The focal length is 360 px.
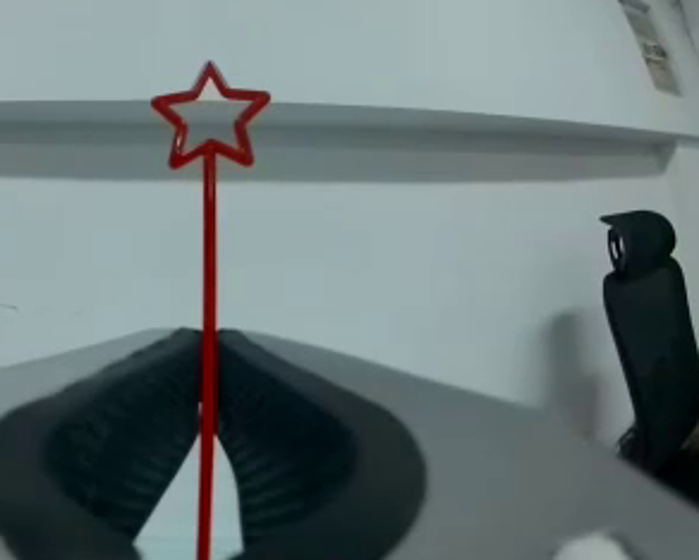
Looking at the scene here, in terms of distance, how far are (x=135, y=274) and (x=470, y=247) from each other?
974 mm

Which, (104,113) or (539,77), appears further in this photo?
(539,77)

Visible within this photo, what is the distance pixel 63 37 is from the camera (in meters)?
0.537

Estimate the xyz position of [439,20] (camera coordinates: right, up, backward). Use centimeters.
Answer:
(33.3, 74.6, -96.1)

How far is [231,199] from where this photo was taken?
0.891m

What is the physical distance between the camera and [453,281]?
1.166m

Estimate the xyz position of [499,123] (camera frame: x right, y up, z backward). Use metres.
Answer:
(0.492, 0.447, -1.100)

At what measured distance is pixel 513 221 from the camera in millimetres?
1262

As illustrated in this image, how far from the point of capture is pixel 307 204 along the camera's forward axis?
977mm

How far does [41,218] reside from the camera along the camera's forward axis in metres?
0.692

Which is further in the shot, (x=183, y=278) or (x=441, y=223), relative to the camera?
(x=441, y=223)

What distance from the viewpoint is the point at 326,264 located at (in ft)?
3.297

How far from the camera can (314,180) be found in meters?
0.982

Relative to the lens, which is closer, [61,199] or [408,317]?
[61,199]

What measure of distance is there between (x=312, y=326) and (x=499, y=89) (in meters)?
0.876

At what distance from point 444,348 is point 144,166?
99.2cm

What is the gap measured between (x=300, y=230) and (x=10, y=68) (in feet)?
2.865
